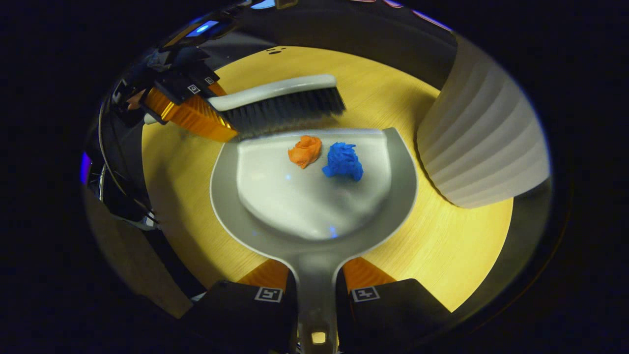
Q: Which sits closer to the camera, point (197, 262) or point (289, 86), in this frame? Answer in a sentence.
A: When point (197, 262) and point (289, 86) are compared by distance to the camera, the closer is point (289, 86).
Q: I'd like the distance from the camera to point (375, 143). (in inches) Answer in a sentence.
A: Measured from the camera, point (375, 143) is 7 in away.
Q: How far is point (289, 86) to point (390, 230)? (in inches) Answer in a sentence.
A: Taking depth into account, point (289, 86) and point (390, 230) are 7 in apart.
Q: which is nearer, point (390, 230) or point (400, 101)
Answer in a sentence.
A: Comparing point (390, 230) with point (400, 101), the nearer to the camera is point (390, 230).
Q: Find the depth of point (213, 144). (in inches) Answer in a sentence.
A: Point (213, 144) sits 9 in from the camera.
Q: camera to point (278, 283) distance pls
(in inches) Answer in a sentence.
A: Relative to the camera, point (278, 283) sits at a depth of 3 in.
